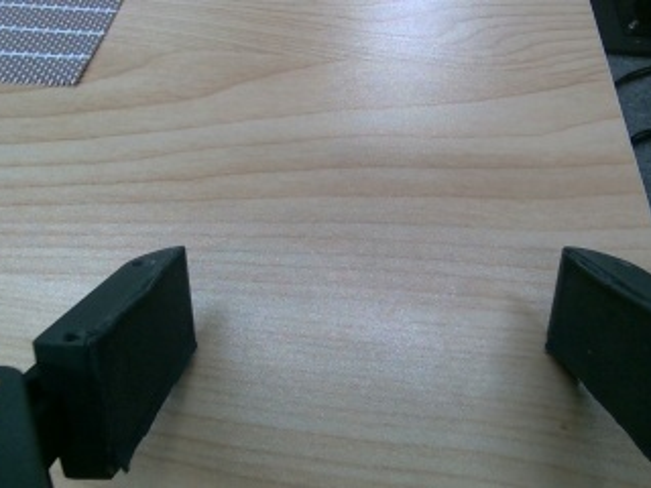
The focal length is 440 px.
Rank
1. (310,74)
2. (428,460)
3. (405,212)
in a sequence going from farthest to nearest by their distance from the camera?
(310,74) → (405,212) → (428,460)

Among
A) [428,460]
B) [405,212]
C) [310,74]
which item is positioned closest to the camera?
[428,460]

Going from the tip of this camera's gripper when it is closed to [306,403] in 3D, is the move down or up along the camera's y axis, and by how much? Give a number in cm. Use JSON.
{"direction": "down", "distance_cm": 2.8}

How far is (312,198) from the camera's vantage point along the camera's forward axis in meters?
0.121

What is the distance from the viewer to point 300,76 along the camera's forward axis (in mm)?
142

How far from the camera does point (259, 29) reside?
0.154 metres

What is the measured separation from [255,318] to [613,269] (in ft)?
0.242

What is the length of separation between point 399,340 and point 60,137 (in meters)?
0.114

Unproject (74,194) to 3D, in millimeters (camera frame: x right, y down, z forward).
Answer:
(-69, -14, 123)

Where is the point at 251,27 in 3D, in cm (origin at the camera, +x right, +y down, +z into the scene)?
(-2.6, -7.6, 15.4)

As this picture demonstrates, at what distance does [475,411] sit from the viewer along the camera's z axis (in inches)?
3.69

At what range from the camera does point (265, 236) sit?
0.115 meters

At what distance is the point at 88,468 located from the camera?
0.210 feet

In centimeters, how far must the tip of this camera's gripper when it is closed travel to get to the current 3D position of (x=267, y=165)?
4.2

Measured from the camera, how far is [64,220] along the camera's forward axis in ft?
0.389

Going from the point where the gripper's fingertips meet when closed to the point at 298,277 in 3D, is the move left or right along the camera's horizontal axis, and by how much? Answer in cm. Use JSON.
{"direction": "left", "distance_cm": 1.8}

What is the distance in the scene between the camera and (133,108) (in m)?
0.137

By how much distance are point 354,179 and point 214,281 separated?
47mm

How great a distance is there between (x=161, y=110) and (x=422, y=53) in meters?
0.086

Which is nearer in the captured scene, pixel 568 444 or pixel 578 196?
pixel 568 444

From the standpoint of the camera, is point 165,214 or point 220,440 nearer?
point 220,440

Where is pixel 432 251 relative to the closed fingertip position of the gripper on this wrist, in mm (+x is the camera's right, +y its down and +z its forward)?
(16, -5, 0)

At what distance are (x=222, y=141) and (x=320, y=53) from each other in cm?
4.7

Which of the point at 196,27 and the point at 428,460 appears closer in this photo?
the point at 428,460

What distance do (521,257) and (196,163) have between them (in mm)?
92

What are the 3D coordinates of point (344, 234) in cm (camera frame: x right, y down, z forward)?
(0.5, -0.2, 11.5)

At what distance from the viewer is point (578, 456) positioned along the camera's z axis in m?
0.089
